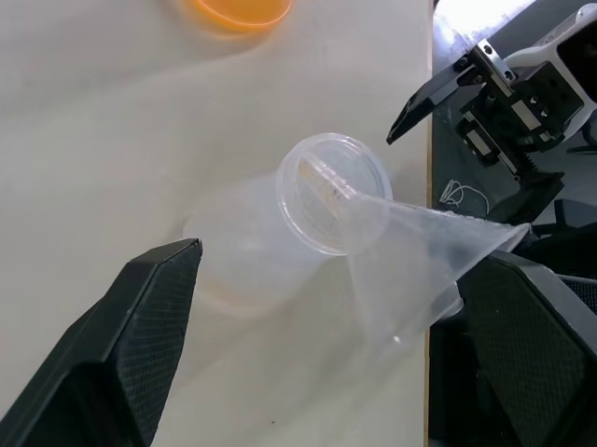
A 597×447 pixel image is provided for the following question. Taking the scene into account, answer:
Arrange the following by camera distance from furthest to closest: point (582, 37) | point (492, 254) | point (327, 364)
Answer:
point (327, 364), point (582, 37), point (492, 254)

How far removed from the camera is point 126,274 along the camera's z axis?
0.236 feet

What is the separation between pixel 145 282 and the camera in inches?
2.71

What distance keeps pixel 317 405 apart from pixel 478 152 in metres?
0.198

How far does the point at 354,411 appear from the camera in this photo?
0.835ft

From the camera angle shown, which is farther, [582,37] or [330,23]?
[330,23]

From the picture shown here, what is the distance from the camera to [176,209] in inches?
9.01

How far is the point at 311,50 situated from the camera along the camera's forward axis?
11.86 inches

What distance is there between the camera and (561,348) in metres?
0.062

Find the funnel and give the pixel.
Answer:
(410,259)

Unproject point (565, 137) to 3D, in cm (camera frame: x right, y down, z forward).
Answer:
(15.0, -4.9, 20.4)

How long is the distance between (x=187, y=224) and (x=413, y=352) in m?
0.195

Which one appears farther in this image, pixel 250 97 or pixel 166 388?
pixel 250 97

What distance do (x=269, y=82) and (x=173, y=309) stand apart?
0.237 metres

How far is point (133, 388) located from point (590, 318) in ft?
0.263

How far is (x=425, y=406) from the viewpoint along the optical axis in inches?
11.05

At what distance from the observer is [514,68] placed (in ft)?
0.692

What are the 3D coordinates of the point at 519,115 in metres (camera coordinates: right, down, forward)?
(0.126, -0.062, 0.207)
